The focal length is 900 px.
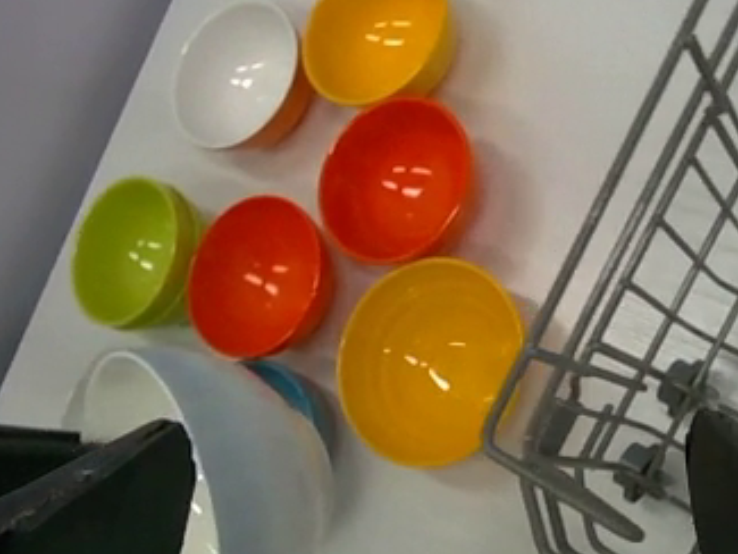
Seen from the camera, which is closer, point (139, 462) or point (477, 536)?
point (139, 462)

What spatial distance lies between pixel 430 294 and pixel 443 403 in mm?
68

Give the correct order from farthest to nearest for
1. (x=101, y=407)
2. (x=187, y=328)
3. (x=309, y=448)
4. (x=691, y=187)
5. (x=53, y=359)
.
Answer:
(x=53, y=359), (x=187, y=328), (x=691, y=187), (x=101, y=407), (x=309, y=448)

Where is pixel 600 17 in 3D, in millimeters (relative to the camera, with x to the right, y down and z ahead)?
(150, -168, 573)

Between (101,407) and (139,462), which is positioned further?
(101,407)

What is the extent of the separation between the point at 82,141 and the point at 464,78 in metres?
0.377

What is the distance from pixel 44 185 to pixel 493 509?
1.647ft

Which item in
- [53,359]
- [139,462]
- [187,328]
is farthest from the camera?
[53,359]

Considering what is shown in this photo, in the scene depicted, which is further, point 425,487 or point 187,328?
point 187,328

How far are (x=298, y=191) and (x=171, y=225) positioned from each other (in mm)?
98

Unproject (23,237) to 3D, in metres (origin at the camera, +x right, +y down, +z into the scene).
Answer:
(-0.297, -0.033, 0.816)

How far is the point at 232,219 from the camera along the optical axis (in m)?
0.641

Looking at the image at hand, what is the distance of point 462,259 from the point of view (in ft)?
1.922

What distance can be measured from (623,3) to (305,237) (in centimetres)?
25.8

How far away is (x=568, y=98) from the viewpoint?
57.2 cm

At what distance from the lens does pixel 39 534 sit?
10.0 centimetres

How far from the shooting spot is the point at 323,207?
0.590m

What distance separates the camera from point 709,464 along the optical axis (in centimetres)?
13.1

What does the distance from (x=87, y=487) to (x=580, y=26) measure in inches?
20.97

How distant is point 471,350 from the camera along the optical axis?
1.768 feet

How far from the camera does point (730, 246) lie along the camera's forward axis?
0.488 m

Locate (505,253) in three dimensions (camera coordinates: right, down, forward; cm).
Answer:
(8.8, -1.5, 57.0)

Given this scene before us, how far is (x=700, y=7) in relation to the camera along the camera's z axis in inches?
11.45
